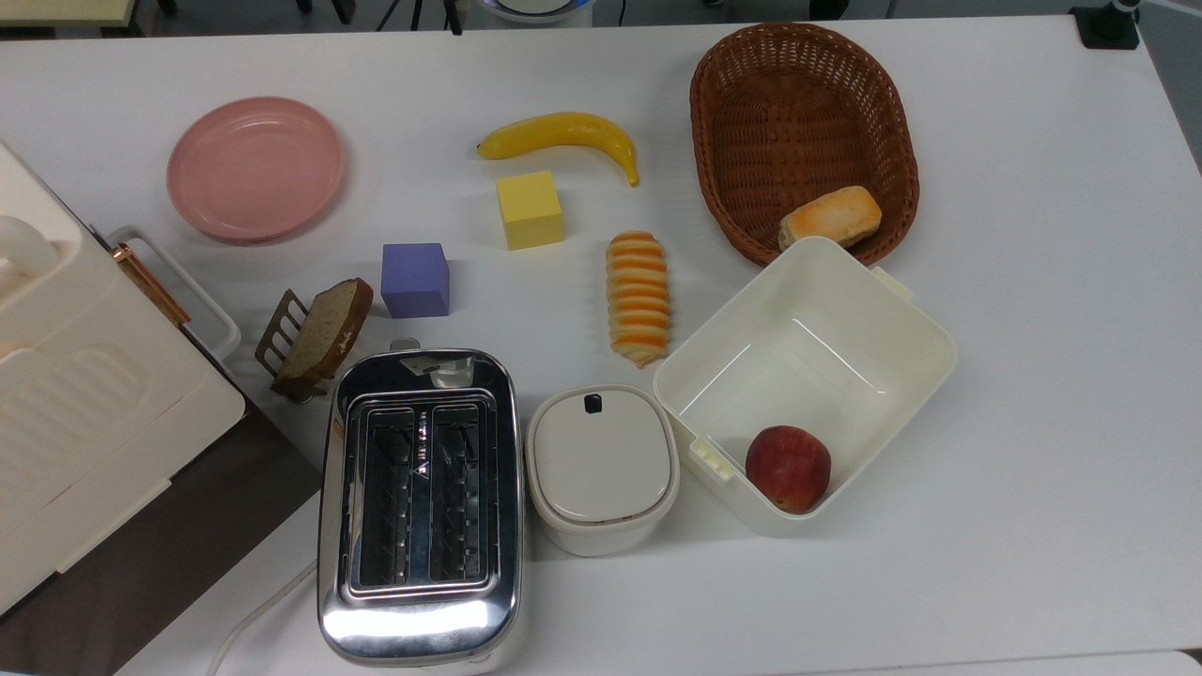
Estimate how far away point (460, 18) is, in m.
0.654
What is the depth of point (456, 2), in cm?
63.8
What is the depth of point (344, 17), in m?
0.667
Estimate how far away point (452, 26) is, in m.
0.658
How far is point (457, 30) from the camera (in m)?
0.664
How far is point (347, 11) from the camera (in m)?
0.669
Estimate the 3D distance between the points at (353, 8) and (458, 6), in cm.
10.0
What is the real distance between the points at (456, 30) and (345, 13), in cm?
9.1
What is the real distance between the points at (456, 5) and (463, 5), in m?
0.008
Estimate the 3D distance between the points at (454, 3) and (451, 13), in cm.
0.8
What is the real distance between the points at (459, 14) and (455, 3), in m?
0.012
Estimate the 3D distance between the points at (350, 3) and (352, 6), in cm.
0.3
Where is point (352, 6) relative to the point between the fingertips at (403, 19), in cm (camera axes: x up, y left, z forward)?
1.1, 4.1, 0.0
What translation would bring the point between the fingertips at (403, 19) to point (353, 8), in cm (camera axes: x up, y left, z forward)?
1.0, 4.1, 0.4
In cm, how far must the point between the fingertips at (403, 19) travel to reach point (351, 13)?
4.3
